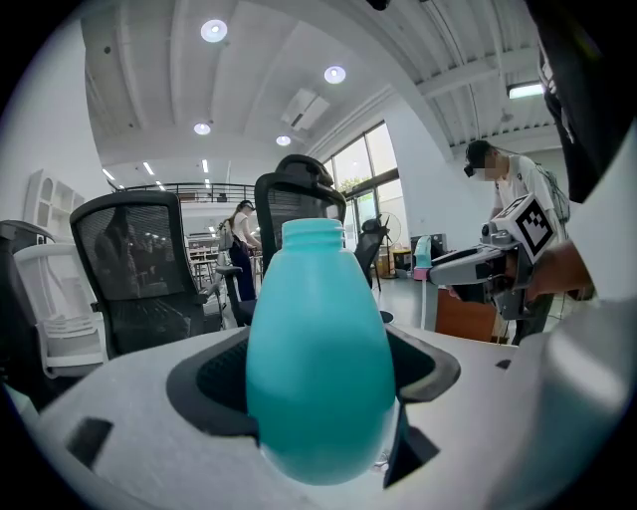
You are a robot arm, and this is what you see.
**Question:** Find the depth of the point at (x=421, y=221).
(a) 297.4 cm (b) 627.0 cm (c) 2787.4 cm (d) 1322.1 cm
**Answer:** (a) 297.4 cm

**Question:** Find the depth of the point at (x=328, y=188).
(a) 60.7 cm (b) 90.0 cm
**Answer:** (a) 60.7 cm

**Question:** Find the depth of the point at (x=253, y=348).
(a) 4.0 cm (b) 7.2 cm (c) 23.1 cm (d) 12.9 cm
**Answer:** (b) 7.2 cm

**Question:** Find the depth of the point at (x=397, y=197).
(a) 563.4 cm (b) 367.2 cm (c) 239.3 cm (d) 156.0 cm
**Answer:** (b) 367.2 cm

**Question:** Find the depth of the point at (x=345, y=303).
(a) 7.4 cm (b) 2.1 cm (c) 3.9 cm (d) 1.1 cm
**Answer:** (a) 7.4 cm

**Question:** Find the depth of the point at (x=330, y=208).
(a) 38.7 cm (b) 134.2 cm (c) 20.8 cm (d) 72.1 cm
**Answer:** (d) 72.1 cm

